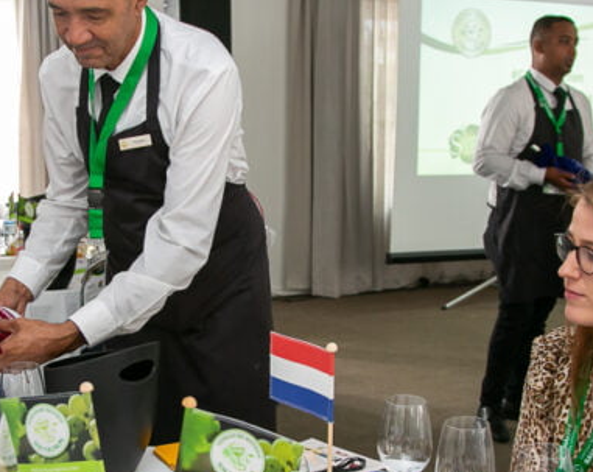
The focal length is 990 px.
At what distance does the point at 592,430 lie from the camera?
1593 millimetres

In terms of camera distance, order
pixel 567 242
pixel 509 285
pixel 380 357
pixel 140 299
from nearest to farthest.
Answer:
pixel 567 242
pixel 140 299
pixel 509 285
pixel 380 357

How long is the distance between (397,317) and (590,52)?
300 centimetres

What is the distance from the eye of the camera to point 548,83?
468 centimetres

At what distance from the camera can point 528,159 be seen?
4589 mm

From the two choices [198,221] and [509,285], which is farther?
[509,285]

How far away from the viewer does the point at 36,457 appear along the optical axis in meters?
1.21

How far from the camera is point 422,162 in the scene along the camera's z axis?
7958mm

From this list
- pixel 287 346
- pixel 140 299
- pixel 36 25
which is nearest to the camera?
pixel 287 346

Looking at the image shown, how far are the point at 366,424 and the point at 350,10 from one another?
3.92 m

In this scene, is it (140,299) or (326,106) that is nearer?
(140,299)

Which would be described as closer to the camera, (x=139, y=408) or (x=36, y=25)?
(x=139, y=408)

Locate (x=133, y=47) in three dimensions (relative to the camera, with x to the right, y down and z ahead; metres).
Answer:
(-0.35, -0.41, 2.16)

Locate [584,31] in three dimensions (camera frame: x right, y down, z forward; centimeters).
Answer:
(233, -164, 825)

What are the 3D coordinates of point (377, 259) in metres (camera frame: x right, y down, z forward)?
(0.64, 0.19, 7.84)

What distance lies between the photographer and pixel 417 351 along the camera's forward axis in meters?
5.98

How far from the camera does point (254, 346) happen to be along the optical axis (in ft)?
7.75

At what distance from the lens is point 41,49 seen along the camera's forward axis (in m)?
6.98

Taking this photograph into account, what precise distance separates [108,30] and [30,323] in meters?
0.62

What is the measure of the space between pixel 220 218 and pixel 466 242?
6.13 meters

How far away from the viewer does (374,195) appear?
7.78 meters

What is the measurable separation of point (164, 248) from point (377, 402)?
292 centimetres

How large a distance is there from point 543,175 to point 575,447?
119 inches
